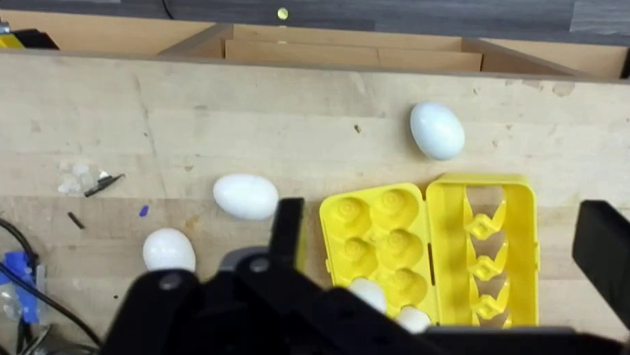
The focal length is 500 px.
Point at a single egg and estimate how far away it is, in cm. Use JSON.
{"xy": [437, 131], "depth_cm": 47.5}
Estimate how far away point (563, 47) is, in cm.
146.1
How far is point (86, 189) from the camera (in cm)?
49.5
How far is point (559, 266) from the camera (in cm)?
57.3
